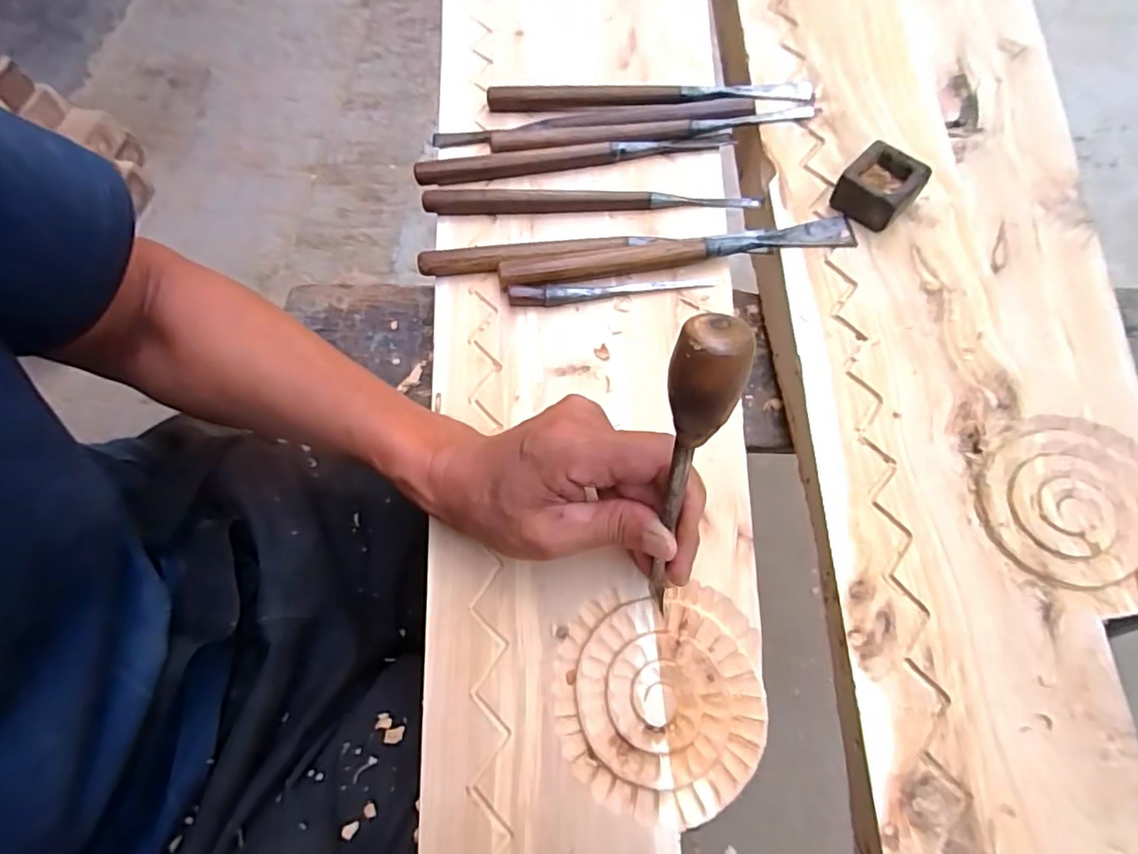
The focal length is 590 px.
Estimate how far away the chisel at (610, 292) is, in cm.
41.0
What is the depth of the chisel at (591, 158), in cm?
46.4
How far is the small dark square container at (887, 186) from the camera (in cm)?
42.0
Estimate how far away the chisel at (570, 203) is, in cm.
44.6
